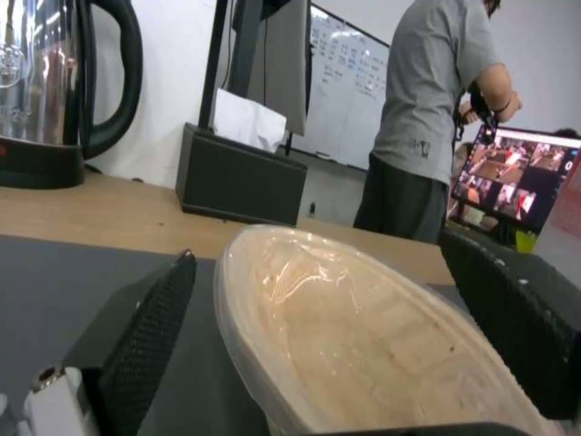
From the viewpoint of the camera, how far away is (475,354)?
0.534 feet

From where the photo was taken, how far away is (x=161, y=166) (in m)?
0.530

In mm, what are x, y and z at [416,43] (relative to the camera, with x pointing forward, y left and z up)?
(1135, -489, 516)

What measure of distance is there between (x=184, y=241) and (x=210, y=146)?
0.439 feet

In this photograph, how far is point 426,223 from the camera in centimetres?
115.3

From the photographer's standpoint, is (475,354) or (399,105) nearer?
(475,354)

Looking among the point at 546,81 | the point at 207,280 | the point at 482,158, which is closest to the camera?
the point at 207,280

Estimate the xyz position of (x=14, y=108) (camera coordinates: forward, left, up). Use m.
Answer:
(0.320, 0.303, 0.092)

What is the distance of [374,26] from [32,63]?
2.878m

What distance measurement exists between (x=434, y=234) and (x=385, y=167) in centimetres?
28.1

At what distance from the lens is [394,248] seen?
2.280 feet

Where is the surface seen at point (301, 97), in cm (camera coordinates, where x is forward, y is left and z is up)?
(158.1, -5.6, 49.9)

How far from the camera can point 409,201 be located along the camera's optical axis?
45.00 inches

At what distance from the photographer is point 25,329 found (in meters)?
0.173

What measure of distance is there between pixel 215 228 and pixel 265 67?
1.396 m

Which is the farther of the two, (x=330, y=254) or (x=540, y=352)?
(x=330, y=254)

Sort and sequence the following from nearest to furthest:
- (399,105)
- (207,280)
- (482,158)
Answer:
(207,280), (399,105), (482,158)

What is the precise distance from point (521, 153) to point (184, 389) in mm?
1780

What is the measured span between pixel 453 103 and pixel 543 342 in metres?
1.277

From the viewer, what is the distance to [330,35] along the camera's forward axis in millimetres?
2457

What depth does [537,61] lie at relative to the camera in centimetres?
372.2

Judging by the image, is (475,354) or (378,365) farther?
(378,365)

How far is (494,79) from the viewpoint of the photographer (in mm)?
1027
